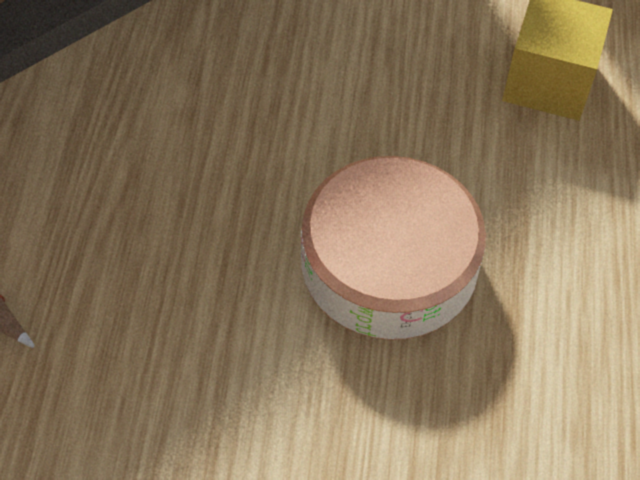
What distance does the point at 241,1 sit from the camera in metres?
0.65

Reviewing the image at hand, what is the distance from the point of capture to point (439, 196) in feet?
1.78

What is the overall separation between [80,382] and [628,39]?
349 mm

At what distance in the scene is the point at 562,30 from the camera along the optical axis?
0.59m

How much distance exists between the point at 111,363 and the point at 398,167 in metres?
0.16

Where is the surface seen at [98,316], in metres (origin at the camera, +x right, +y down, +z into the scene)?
(-0.104, 0.036, 0.545)

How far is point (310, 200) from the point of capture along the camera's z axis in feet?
1.78

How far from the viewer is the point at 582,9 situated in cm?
59.7

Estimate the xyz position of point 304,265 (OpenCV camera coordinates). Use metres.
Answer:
(-0.007, 0.012, 0.541)

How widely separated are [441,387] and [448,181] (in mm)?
96

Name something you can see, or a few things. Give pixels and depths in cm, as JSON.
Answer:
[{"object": "can", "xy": [391, 247], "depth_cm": 52.7}]

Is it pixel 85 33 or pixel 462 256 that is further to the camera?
pixel 85 33

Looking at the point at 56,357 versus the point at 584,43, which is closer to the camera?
the point at 56,357

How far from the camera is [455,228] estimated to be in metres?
0.53

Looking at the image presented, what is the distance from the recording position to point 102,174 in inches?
23.13

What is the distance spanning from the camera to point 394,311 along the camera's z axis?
51.4cm

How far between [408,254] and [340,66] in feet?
0.48

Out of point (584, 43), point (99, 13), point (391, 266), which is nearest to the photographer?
point (391, 266)
